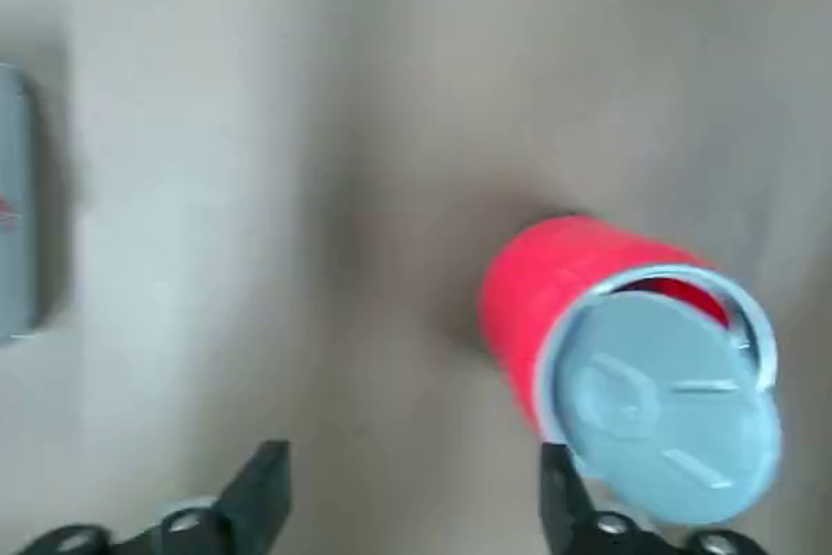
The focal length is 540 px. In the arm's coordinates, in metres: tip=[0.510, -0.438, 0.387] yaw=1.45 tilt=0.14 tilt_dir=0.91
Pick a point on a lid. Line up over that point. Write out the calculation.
Lid: at (662, 413)
Going straight down, the gripper lands at: (395, 257)
Offset right in the image ≈ 0.173 m
Offset up in the image ≈ -0.076 m
Image right, in the arm's axes = (cos(yaw), sin(yaw)) = (cos(1.45), sin(1.45)) = (0.121, 0.993)
Image up, in the arm's axes = (-sin(yaw), cos(yaw)) = (-0.993, 0.121)
Move = offset right × image right + offset up × image up = 0.173 × (0.121, 0.993) + (-0.076) × (-0.993, 0.121) = (0.096, 0.163) m
Target = tip + move = (0.510, -0.438) + (0.096, 0.163) = (0.606, -0.275) m
Distance to move = √(0.096² + 0.163²) = 0.189 m
Lined up already (within 0.02 m)? 0.189 ≥ 0.02, so no
